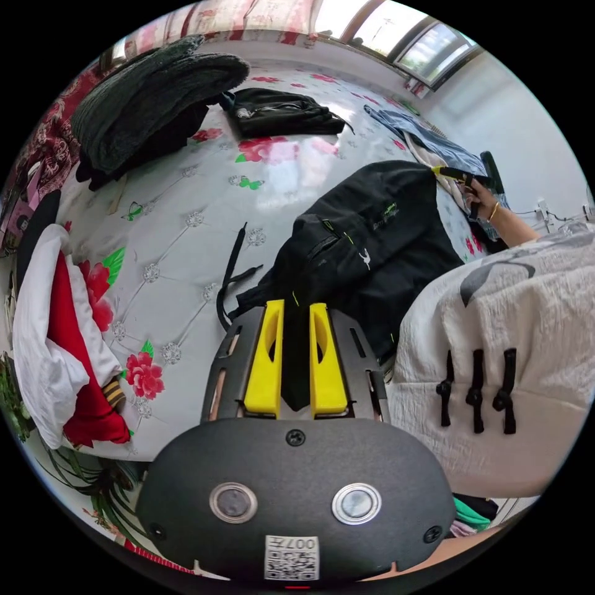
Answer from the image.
Report the depth value at point <300, 196>. Answer: 11.9 inches
distance camera point <408, 437> Answer: 1.7 inches
Which of point <184, 300> or point <237, 163> is the shorter distance from the camera? Answer: point <184, 300>
How long would a straight line from point <300, 196> to point <269, 175> be? Answer: 3.1 inches
Does point <178, 260> or point <421, 372> sit farther from the camera? Answer: point <178, 260>
how far point <237, 163> from point <421, 372> Answer: 19.2 inches
Give me the depth of point <269, 175>. Answer: 11.6 inches
